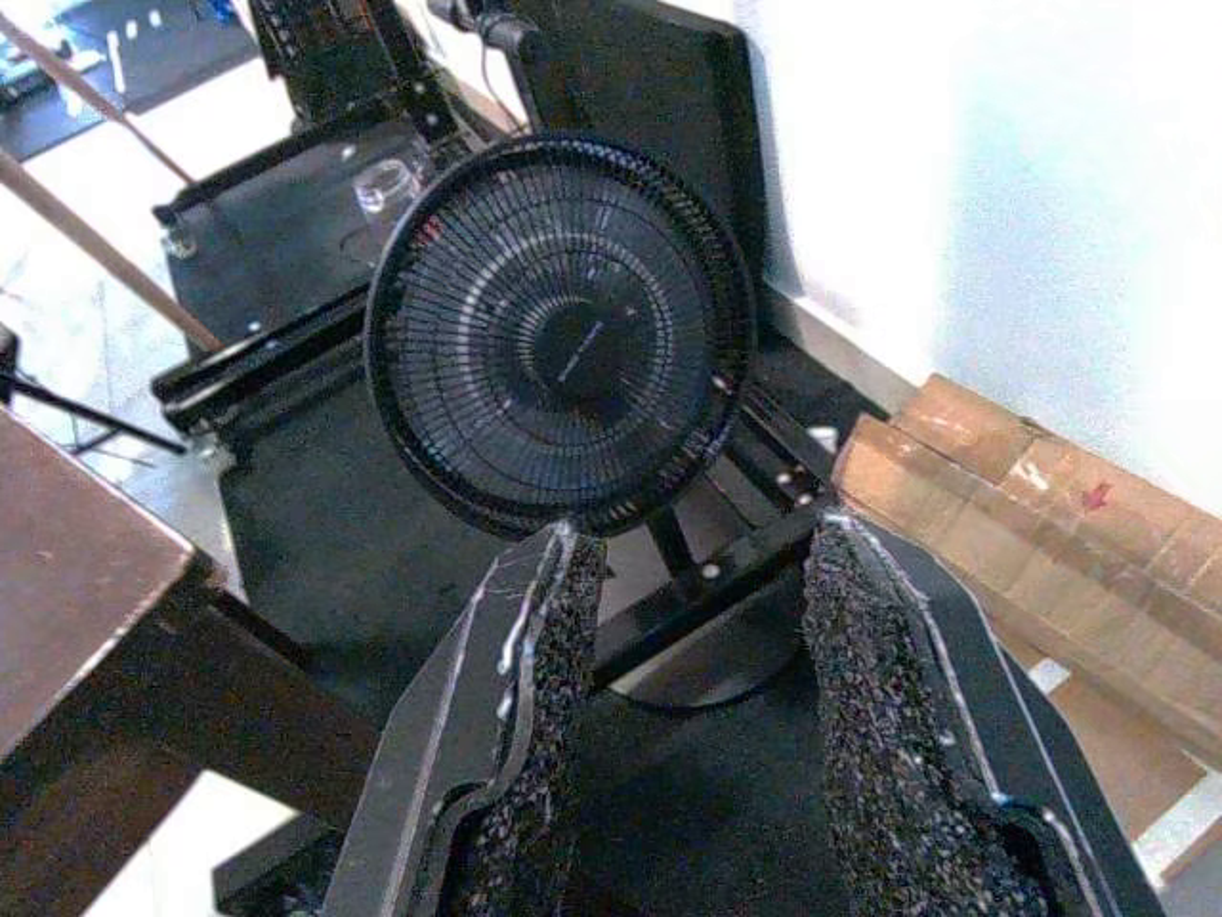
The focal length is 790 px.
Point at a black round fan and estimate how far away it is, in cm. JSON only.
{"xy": [562, 319], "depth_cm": 63.8}
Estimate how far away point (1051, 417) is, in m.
0.821
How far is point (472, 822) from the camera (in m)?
0.067
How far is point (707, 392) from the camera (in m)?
0.718
